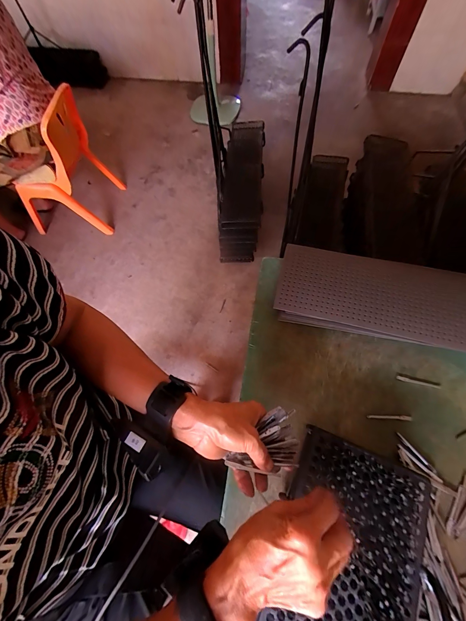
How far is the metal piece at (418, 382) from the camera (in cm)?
44.0
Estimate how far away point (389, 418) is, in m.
0.419
